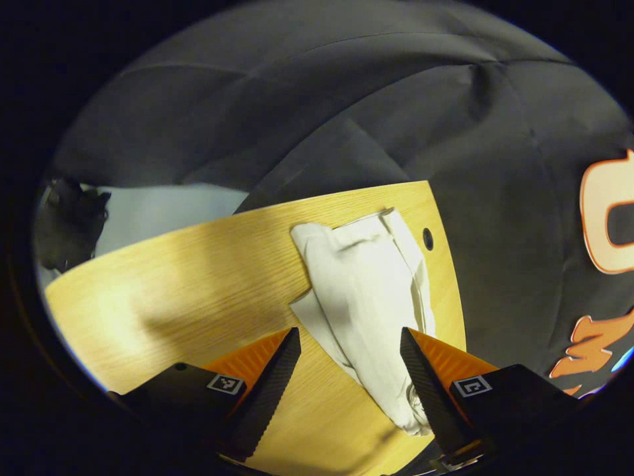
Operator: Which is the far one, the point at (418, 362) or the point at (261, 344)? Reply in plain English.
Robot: The point at (261, 344), it's more distant.
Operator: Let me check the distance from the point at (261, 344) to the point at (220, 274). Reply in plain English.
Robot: My estimate is 0.081 m.
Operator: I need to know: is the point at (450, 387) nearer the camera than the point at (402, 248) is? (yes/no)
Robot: Yes
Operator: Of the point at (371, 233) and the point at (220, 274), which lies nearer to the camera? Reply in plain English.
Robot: The point at (220, 274).
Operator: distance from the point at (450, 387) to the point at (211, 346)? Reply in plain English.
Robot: roughly 0.175 m
